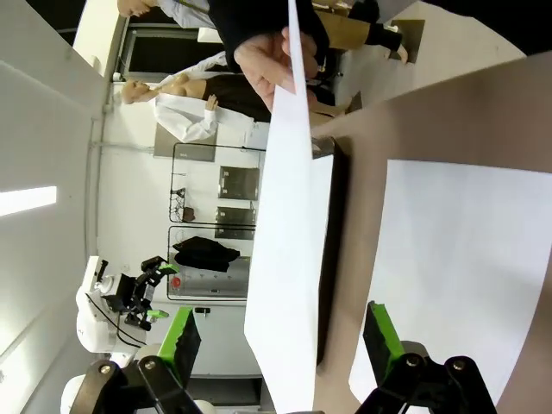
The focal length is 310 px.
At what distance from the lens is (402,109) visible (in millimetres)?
310

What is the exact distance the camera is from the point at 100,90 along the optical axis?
3487mm

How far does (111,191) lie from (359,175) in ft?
14.279

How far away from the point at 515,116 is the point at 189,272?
458.7 cm

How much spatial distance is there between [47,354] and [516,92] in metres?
3.649

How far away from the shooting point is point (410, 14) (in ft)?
4.884

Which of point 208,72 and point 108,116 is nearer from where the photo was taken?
point 208,72

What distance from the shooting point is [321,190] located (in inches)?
20.69

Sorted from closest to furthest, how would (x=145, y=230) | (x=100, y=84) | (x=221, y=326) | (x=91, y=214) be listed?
(x=100, y=84)
(x=91, y=214)
(x=145, y=230)
(x=221, y=326)

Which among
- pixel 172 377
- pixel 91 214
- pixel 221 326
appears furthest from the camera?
pixel 221 326

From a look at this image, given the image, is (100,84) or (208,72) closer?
(208,72)

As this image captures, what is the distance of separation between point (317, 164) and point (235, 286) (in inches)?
166.30

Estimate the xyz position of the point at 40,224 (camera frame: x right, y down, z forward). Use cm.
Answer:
(-230.9, 7.4, 240.4)

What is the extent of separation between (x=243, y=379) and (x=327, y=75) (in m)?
4.725

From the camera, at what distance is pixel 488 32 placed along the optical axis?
94.6 centimetres

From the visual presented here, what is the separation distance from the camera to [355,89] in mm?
2224

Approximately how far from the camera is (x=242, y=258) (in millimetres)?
4502

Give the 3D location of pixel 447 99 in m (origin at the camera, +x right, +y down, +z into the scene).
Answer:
(0.153, -0.107, 0.240)

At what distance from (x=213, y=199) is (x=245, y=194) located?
0.455 meters

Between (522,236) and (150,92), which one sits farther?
(150,92)

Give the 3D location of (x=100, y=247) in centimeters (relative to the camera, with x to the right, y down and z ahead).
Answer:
(-260.4, 45.2, 403.4)

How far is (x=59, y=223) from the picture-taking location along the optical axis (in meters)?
2.813

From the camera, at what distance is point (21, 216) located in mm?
2017
